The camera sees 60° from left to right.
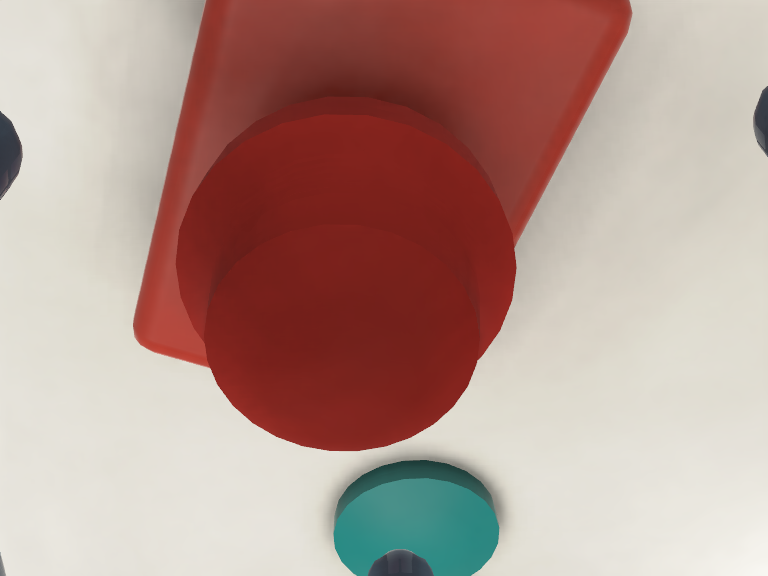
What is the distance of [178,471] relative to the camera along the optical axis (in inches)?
10.68

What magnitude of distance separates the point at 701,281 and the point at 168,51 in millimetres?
189

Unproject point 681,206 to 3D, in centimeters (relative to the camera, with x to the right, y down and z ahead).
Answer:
(9.7, -2.7, 21.6)

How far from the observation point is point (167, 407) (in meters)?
0.255

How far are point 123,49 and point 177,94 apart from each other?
19 mm

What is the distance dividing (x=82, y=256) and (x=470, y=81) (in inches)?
5.76

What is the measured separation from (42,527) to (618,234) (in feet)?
0.870

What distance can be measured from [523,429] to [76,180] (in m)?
0.185

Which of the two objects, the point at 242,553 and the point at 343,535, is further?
the point at 242,553

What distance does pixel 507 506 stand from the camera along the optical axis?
0.284m

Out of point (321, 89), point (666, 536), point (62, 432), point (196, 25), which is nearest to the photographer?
point (321, 89)

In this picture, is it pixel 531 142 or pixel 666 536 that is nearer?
pixel 531 142

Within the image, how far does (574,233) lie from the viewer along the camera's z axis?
0.723 feet

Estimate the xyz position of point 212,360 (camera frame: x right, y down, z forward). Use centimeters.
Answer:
(-2.7, 1.2, 10.6)

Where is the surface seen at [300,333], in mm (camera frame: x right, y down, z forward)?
(-12, 7, 95)

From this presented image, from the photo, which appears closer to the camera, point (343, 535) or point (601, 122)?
point (601, 122)

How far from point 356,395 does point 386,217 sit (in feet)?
0.089

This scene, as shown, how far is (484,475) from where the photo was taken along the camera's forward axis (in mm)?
275

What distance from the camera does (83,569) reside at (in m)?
0.300

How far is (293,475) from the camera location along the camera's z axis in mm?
273

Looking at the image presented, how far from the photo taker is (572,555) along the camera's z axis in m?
0.301

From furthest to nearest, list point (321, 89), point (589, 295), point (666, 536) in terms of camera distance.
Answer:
1. point (666, 536)
2. point (589, 295)
3. point (321, 89)

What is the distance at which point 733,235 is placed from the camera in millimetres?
222
